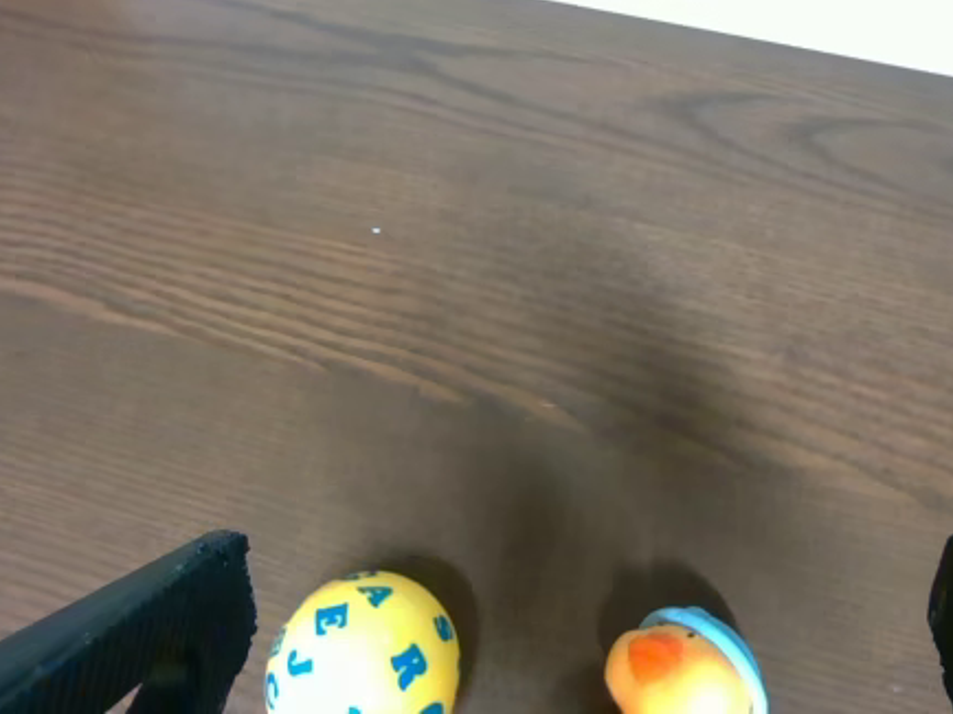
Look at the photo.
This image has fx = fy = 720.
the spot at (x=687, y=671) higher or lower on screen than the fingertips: lower
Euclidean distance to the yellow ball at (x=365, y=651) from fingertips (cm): 17.0
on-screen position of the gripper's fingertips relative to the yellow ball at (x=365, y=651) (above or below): above
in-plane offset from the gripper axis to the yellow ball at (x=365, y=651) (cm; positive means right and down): (-7.0, 12.6)
